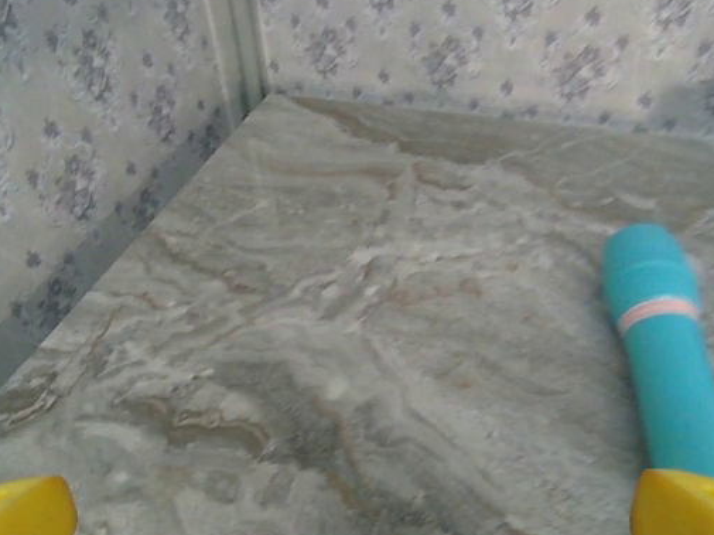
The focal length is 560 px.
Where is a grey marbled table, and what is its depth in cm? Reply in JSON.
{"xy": [349, 367], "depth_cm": 30.4}
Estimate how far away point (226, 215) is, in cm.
41.0
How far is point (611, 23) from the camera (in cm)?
44.0
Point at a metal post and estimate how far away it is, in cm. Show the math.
Position in the image: (232, 27)
Opposite edges: (215, 41), (258, 36)
Apparent span = sqrt((258 - 215)^2 + (41 - 36)^2) = 43 px
Actual span: about 4.3 cm
Depth = focal length * actual span / apparent span = 560 * 4.3 / 43 = 56.0 cm
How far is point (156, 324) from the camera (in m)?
0.336
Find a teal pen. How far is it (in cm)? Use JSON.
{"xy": [668, 353], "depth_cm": 25.7}
